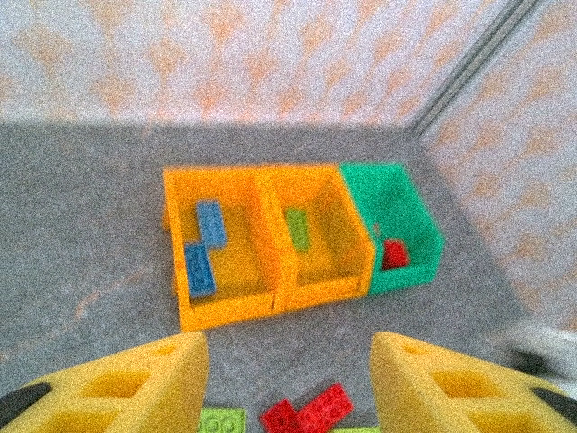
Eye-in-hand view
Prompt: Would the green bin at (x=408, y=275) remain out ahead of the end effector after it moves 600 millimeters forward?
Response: no

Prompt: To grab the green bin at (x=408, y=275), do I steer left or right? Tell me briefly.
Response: Right!

